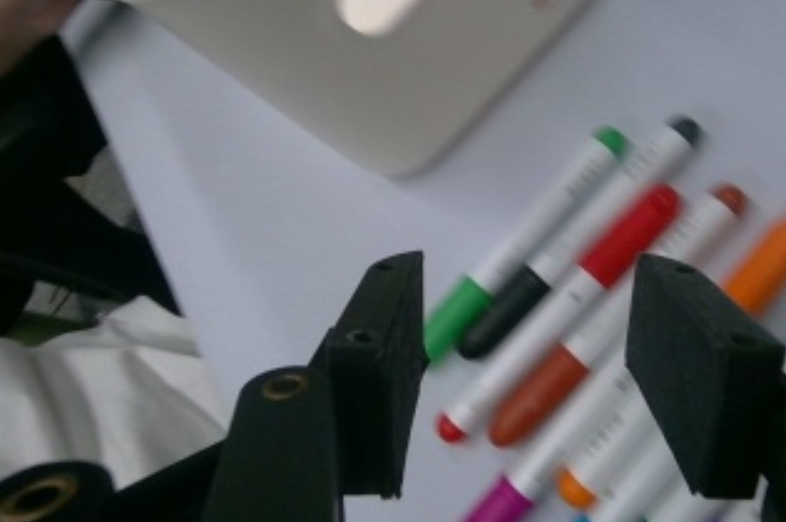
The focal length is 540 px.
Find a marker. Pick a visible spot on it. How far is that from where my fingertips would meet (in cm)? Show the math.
Where the fingertips would meet: at (517, 285), depth ≈ 11.2 cm
Marker: at (655, 160), depth ≈ 22.1 cm
Ahead = object depth - fingertip depth = 22.1 - 11.2 = 10.9 cm
Right of the fingertips ≈ 6.5 cm
Down from the fingertips ≈ -4.5 cm
Total distance = √(ahead² + right² + down²) = √(10.9² + 6.5² + (-4.5)²) = 13.5 cm
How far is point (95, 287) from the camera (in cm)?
58.9
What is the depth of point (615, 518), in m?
0.184
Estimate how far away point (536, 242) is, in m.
0.237
